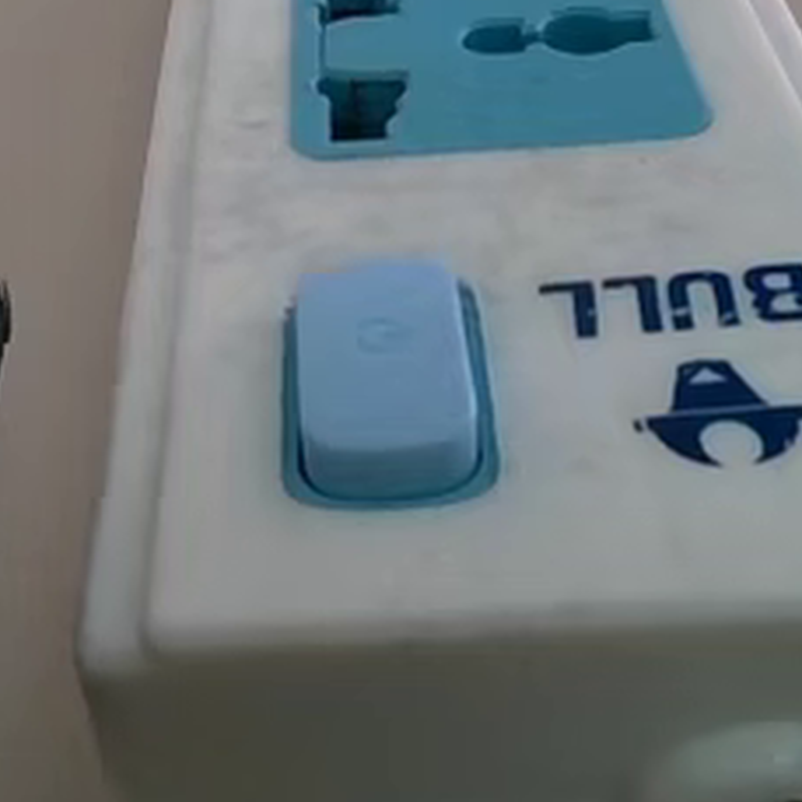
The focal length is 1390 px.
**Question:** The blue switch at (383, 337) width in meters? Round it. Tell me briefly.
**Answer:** I'd say 0.01 m.

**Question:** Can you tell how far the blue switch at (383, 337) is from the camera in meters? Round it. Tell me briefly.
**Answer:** Somewhere near 0.08 m.

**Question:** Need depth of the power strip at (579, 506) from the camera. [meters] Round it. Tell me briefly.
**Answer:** The depth is 0.08 m.

